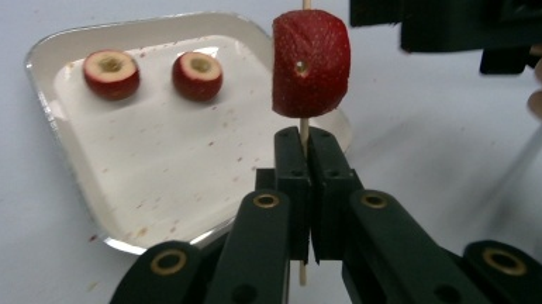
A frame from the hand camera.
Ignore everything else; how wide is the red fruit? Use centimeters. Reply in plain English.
roughly 2.0 cm
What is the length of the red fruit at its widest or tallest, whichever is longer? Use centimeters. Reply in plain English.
Somewhere around 2.9 cm.
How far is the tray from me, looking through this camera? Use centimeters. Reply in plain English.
It's 15.6 cm away.
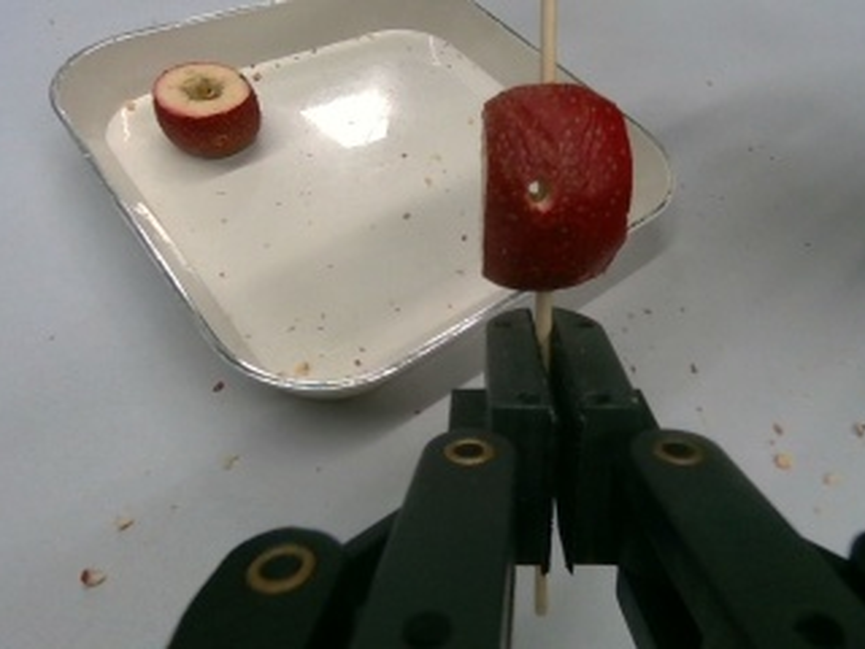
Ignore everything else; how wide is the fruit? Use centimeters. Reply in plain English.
roughly 2.1 cm
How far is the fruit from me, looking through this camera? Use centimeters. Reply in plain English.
It's 7.9 cm away.
